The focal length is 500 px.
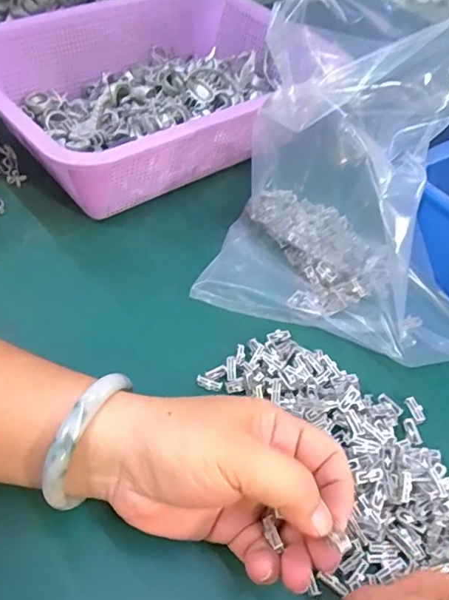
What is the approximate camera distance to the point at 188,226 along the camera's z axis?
413 millimetres

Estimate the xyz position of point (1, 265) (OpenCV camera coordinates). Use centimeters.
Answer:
(-16.7, -2.6, 36.5)

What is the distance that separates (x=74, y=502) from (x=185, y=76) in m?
0.398

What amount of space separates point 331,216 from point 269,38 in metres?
0.137

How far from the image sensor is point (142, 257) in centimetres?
37.9

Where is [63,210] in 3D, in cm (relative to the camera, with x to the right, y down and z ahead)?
(-13.2, -7.3, 40.8)

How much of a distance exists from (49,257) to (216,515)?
0.231 metres

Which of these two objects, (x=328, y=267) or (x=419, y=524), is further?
(x=328, y=267)

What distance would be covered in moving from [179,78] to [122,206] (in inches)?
6.49

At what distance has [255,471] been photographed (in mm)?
203

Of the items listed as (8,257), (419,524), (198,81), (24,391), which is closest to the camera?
(24,391)

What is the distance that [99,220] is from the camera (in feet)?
1.310

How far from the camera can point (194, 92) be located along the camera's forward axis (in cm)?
46.8

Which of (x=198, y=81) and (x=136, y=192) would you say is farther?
(x=198, y=81)

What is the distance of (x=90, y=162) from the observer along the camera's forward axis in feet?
1.070

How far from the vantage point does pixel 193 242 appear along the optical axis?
1.308 ft

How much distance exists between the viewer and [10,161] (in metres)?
0.426

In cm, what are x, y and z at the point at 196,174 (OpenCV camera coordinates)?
(-2.5, -10.8, 43.9)

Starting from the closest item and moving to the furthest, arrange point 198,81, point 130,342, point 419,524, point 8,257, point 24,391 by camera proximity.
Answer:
point 24,391 < point 419,524 < point 130,342 < point 8,257 < point 198,81

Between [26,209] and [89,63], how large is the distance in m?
0.180

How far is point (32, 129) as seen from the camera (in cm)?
34.0

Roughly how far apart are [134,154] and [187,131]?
0.151 feet

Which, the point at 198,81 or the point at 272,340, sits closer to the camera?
the point at 272,340
